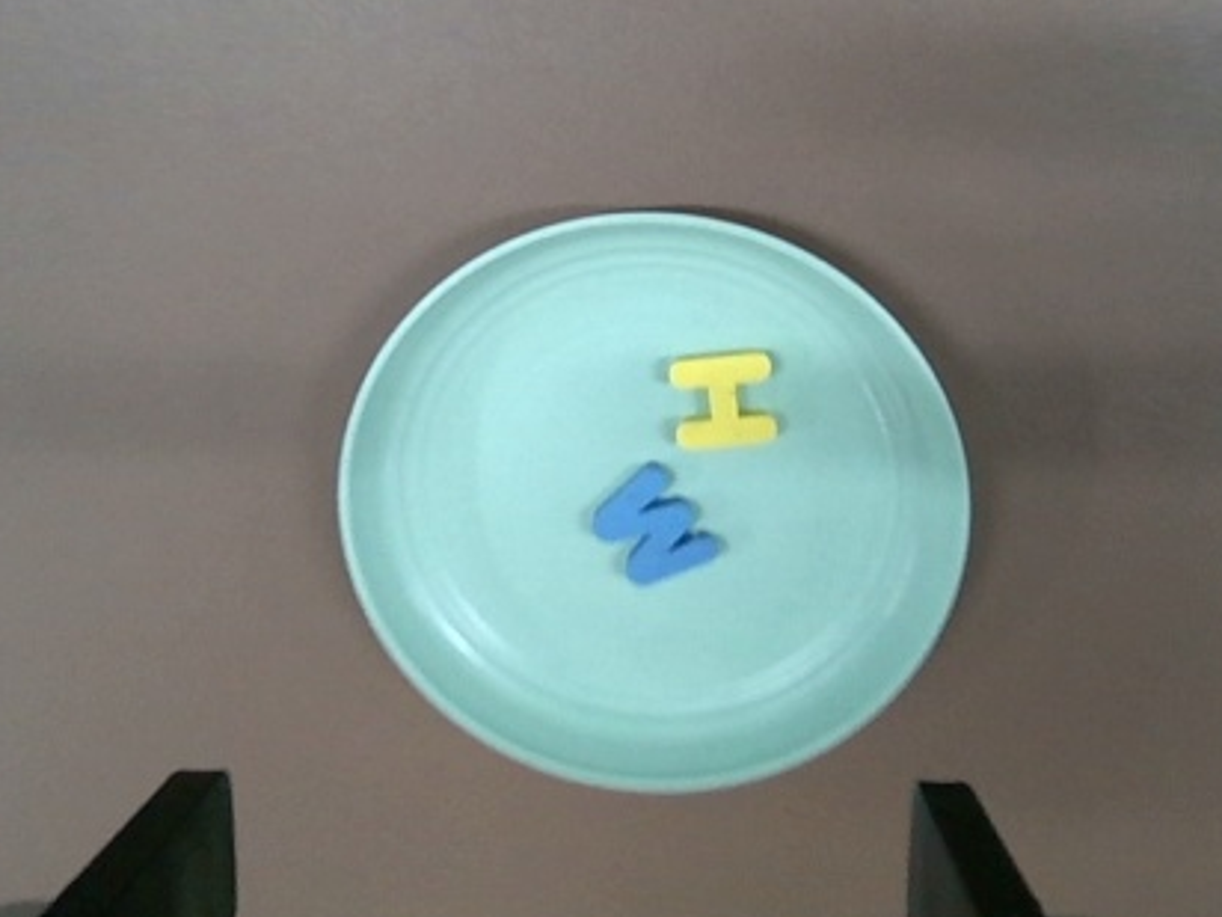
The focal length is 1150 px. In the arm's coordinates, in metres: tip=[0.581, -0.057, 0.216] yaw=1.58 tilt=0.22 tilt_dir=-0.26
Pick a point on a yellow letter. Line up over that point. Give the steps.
Yellow letter: at (725, 402)
Spot straight below the gripper: (652, 398)
Offset right in the picture ≈ 0.023 m
Offset up in the picture ≈ 0.000 m
Picture right, in the arm's axes = (cos(yaw), sin(yaw)) = (cos(1.58), sin(1.58)) = (-0.009, 1.000)
Picture up, in the arm's axes = (-sin(yaw), cos(yaw)) = (-1.000, -0.009)
Move = offset right × picture right + offset up × picture up = 0.023 × (-0.009, 1.000) + 0.000 × (-1.000, -0.009) = (0.000, 0.023) m
Target = tip + move = (0.581, -0.057) + (0.000, 0.023) = (0.581, -0.034) m
Length of the move = √(0.000² + 0.023²) = 0.023 m
Already lined up (within 0.02 m)? 0.023 ≥ 0.02, so no
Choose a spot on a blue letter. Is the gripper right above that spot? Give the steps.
Blue letter: at (659, 523)
Spot straight below the gripper: (652, 398)
Offset right in the picture ≈ 0.002 m
Offset up in the picture ≈ -0.043 m
Picture right, in the arm's axes = (cos(yaw), sin(yaw)) = (cos(1.58), sin(1.58)) = (-0.009, 1.000)
Picture up, in the arm's axes = (-sin(yaw), cos(yaw)) = (-1.000, -0.009)
Move = offset right × picture right + offset up × picture up = 0.002 × (-0.009, 1.000) + (-0.043) × (-1.000, -0.009) = (0.043, 0.002) m
Target = tip + move = (0.581, -0.057) + (0.043, 0.002) = (0.624, -0.055) m
Length of the move = √(0.043² + 0.002²) = 0.043 m
Lined up (within 0.02 m)? 0.043 ≥ 0.02, so no
